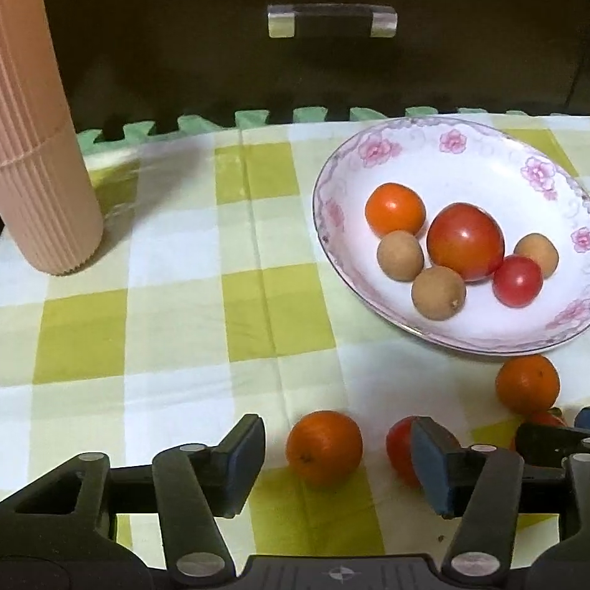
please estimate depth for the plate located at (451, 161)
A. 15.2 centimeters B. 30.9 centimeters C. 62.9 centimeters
B. 30.9 centimeters

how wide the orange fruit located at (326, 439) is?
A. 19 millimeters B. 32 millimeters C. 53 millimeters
B. 32 millimeters

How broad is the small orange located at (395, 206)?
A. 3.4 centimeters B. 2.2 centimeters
A. 3.4 centimeters

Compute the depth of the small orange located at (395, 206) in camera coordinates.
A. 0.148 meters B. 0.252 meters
B. 0.252 meters

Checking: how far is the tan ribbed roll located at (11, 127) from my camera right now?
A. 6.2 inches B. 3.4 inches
A. 6.2 inches

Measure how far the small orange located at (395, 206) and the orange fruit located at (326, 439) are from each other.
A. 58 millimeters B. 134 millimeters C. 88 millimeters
B. 134 millimeters

